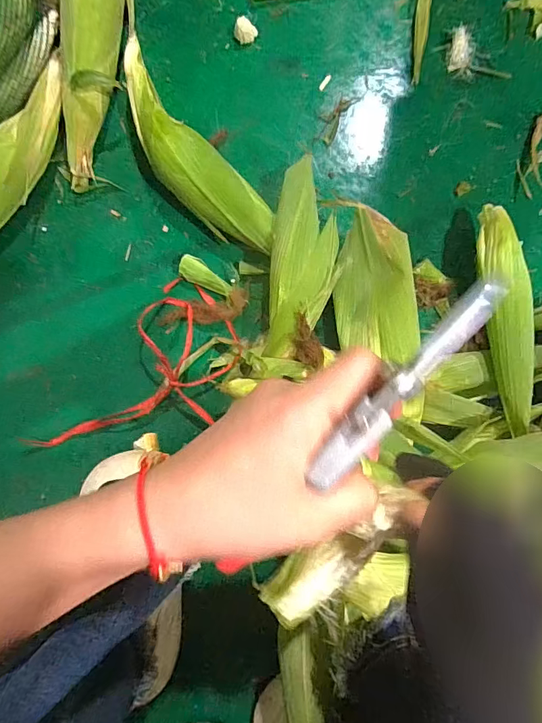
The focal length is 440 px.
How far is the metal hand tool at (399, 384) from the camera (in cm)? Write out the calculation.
Edge pixels: (500, 283), (308, 485)
Actual span parallel to the image plane ≈ 11.8 cm
Span in the image = √((500 − 308)² + (485 − 283)²) = 279 px
Depth = focal length × actual span / span in the image = 440 × 11.8 / 279 = 18.6 cm
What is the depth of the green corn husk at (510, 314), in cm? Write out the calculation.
Edge pixels: (494, 205), (526, 434)
Actual span parallel to the image plane ≈ 23.7 cm
Span in the image = √((526 − 494)² + (434 − 205)²) = 231 px
Depth = focal length × actual span / span in the image = 440 × 23.7 / 231 = 45.1 cm
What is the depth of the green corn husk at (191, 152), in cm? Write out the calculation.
Edge pixels: (123, 62), (270, 253)
Actual span parallel to the image plane ≈ 27.2 cm
Span in the image = √((270 − 123)² + (253 − 62)²) = 241 px
Depth = focal length × actual span / span in the image = 440 × 27.2 / 241 = 49.7 cm
